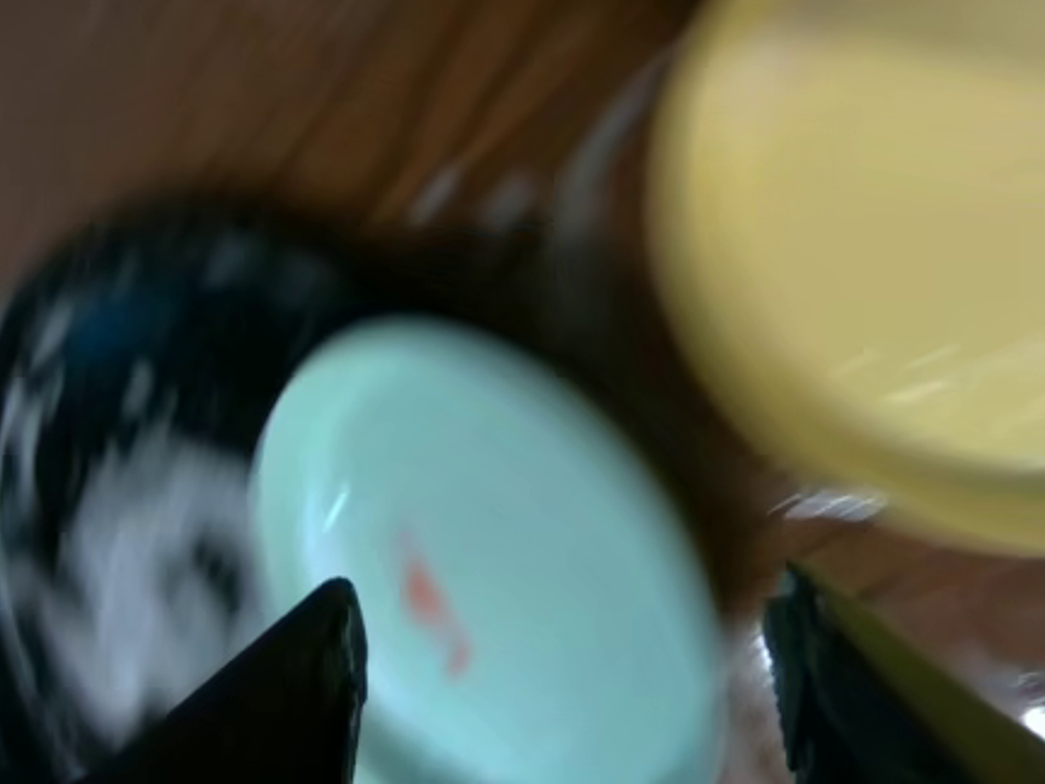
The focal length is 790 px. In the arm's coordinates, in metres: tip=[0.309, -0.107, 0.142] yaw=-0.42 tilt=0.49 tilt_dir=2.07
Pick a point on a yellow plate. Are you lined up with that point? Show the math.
Yellow plate: pixel (1038, 231)
Spot straight below the gripper: (753, 397)
Error right in the picture ~ 0.071 m
Error up in the picture ~ 0.049 m
Picture right, in the arm's axes = (cos(yaw), sin(yaw)) = (cos(-0.42), sin(-0.42)) = (0.913, -0.408)
Picture up, in the arm's axes = (-sin(yaw), cos(yaw)) = (0.408, 0.913)
Move = error right * picture right + error up * picture up = 0.071 * (0.913, -0.408) + 0.049 * (0.408, 0.913) = (0.085, 0.016) m
New position = tip + move = (0.309, -0.107) + (0.085, 0.016) = (0.394, -0.091) m
Length of the move = sqrt(0.085**2 + 0.016**2) = 0.086 m
Lined up (within 0.02 m)? 0.086 >= 0.02, so no
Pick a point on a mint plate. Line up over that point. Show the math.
Mint plate: pixel (485, 567)
Spot straight below the gripper: (753, 397)
Error right in the picture ~ -0.085 m
Error up in the picture ~ -0.064 m
Picture right, in the arm's axes = (cos(yaw), sin(yaw)) = (cos(-0.42), sin(-0.42)) = (0.913, -0.408)
Picture up, in the arm's axes = (-sin(yaw), cos(yaw)) = (0.408, 0.913)
Move = error right * picture right + error up * picture up = -0.085 * (0.913, -0.408) + (-0.064) * (0.408, 0.913) = (-0.104, -0.024) m
New position = tip + move = (0.309, -0.107) + (-0.104, -0.024) = (0.205, -0.131) m
Length of the move = sqrt((-0.104)**2 + (-0.024)**2) = 0.107 m
Already lined up (within 0.02 m)? 0.107 >= 0.02, so no
